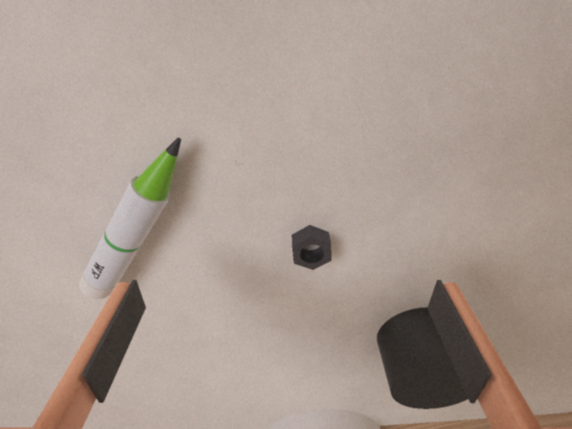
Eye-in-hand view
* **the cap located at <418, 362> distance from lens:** 5.9 in
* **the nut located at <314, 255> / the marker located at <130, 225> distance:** 2.9 in
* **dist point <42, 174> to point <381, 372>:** 8.1 in
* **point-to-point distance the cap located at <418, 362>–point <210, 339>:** 4.2 in
